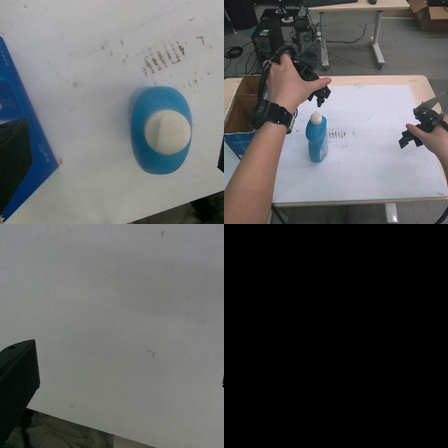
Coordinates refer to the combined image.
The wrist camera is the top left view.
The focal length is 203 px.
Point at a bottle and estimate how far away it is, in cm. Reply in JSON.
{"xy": [160, 130], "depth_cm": 14.3}
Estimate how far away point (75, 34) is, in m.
0.334
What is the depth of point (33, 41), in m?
0.342
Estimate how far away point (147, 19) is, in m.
0.320
